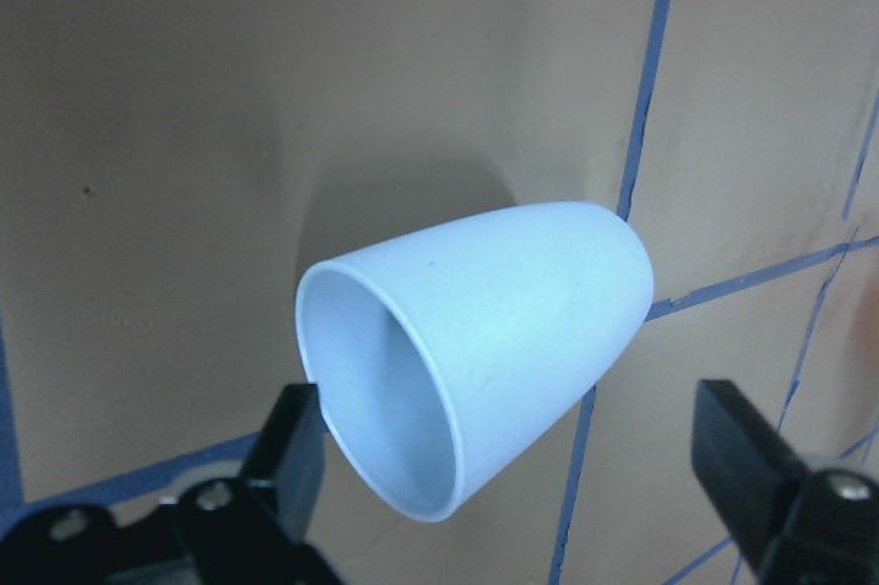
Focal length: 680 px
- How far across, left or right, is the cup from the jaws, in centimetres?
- left: 1.3 cm
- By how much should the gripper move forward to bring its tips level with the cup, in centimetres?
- about 1.2 cm
